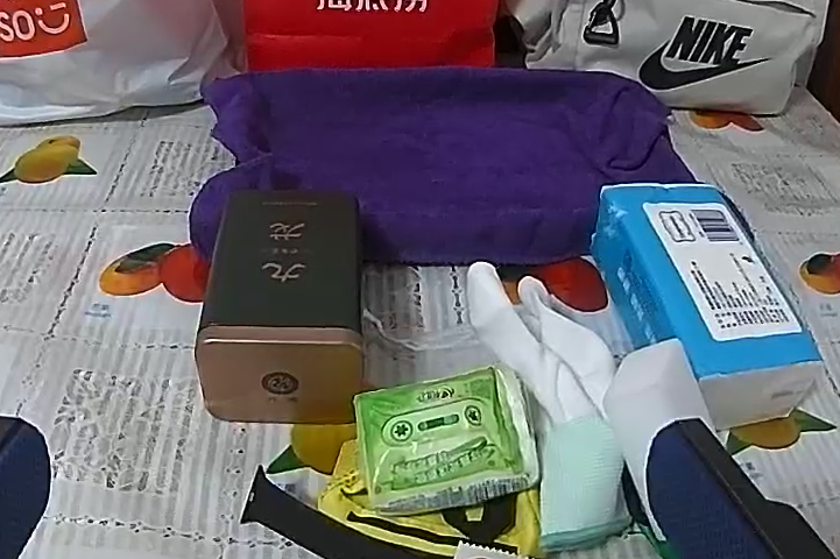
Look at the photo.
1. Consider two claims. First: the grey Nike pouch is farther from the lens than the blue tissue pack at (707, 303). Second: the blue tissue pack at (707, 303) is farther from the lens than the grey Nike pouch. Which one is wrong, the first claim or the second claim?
The second claim.
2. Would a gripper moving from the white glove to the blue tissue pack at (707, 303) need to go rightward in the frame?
Yes.
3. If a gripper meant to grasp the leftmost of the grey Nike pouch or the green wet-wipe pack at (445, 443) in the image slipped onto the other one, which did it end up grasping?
The grey Nike pouch.
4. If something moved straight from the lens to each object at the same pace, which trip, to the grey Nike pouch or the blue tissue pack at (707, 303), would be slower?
The grey Nike pouch.
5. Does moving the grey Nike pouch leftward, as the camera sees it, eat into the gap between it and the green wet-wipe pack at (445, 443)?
Yes.
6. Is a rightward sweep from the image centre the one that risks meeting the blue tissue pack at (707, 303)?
Yes.
